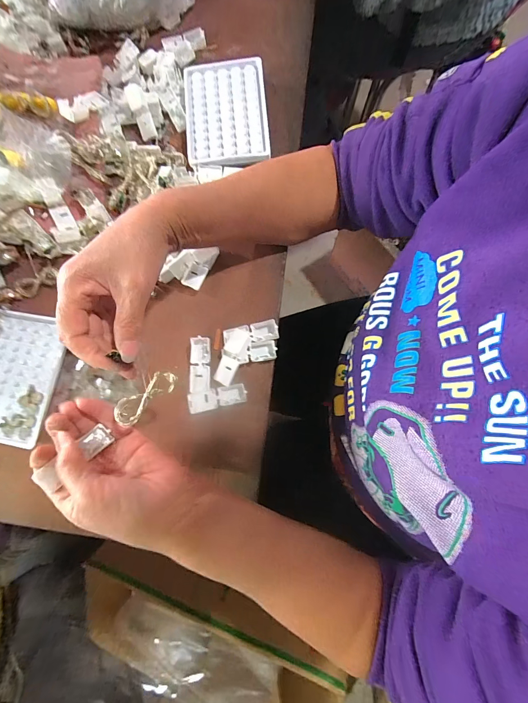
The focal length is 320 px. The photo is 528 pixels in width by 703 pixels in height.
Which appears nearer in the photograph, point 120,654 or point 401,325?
point 401,325

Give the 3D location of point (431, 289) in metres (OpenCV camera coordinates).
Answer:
(0.127, -0.047, 0.240)

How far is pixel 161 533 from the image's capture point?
0.704 feet

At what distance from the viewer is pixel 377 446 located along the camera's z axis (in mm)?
245

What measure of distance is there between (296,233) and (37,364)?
30.2cm

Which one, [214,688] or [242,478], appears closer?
[242,478]

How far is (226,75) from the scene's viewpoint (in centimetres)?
38.4

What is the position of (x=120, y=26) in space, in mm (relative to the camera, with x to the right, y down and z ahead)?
(-187, -423, 413)

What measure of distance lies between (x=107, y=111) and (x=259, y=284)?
28.4cm

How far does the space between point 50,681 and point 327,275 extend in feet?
3.855

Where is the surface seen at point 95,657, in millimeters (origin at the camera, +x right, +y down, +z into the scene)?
(-326, 595, 616)

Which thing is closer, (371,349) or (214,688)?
(371,349)

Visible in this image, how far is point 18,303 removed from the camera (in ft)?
1.144

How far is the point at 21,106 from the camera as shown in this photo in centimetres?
34.2

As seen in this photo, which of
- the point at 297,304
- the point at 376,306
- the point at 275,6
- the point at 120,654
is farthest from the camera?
the point at 297,304

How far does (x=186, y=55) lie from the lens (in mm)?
409

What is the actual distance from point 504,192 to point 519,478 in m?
0.162

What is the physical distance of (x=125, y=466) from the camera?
0.253 metres

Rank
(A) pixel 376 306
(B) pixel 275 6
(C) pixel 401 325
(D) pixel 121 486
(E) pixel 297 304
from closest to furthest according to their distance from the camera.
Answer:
(D) pixel 121 486
(C) pixel 401 325
(A) pixel 376 306
(B) pixel 275 6
(E) pixel 297 304

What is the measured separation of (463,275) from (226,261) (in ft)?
0.743

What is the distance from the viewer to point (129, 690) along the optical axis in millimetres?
609

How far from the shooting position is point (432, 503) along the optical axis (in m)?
0.215

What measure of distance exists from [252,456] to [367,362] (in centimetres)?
13.9
